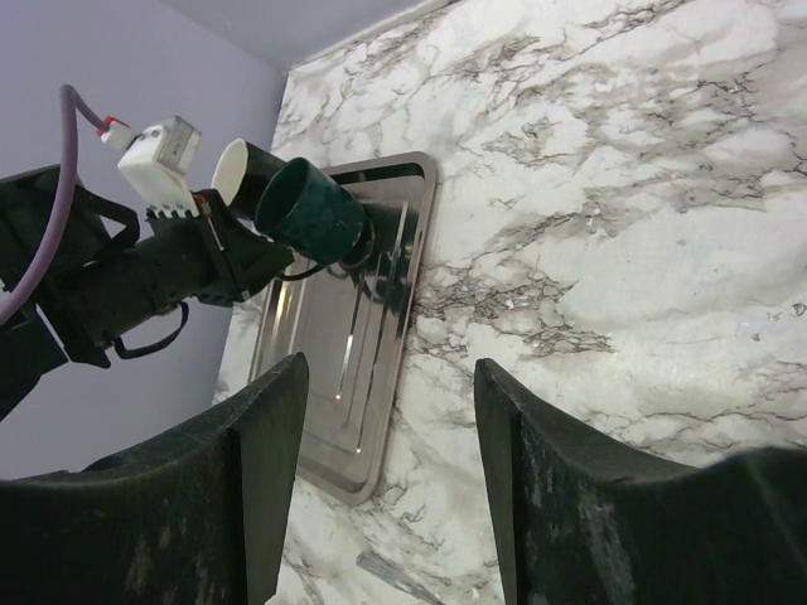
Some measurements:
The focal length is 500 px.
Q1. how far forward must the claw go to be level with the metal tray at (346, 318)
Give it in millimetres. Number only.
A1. 255

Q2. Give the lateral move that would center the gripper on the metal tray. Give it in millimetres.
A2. left: 59

